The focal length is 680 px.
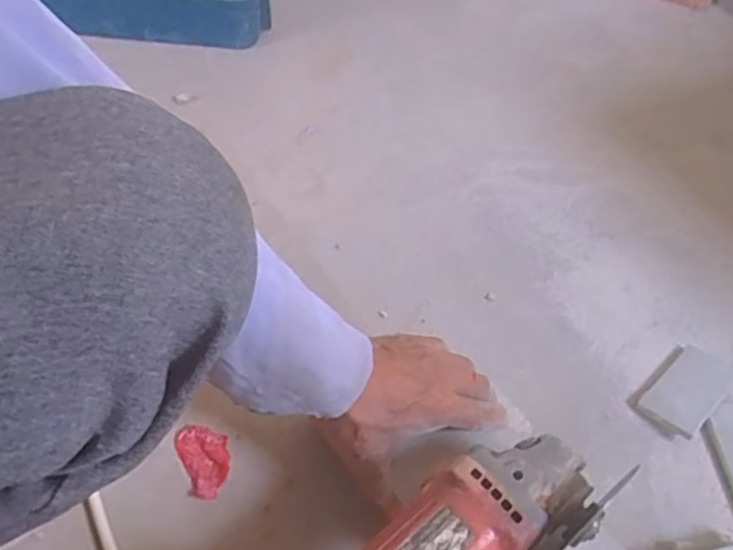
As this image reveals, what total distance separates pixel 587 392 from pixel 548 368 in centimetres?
3.9

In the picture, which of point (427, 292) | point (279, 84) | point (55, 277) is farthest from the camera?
point (279, 84)

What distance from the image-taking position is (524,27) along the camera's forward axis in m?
0.99

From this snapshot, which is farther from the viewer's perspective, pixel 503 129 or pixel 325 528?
pixel 503 129

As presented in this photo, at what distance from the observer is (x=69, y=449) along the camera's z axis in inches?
9.45

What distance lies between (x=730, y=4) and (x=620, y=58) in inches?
9.55

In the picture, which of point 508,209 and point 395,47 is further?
point 395,47

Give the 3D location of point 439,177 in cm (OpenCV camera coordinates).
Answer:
(8.3, -11.2, 76.7)

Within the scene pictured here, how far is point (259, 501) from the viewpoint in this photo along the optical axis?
52.3 cm

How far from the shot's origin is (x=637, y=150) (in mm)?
850

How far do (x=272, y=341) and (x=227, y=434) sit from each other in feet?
0.59

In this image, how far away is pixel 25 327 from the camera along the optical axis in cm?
20.6

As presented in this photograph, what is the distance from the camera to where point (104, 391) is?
0.23 meters

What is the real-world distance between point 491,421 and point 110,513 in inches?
11.12

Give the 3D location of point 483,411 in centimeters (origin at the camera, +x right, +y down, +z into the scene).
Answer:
(8.5, 9.9, 49.2)

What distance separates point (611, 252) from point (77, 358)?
0.62 metres

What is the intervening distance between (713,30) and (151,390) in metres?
1.11

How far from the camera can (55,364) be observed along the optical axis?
0.701 ft

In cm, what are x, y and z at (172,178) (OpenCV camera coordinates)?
(-6.1, -3.1, 21.5)

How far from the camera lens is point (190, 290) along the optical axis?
0.22m

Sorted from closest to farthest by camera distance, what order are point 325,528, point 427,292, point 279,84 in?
point 325,528, point 427,292, point 279,84

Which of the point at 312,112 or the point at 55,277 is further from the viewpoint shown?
the point at 312,112

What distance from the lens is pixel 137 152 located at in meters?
0.21
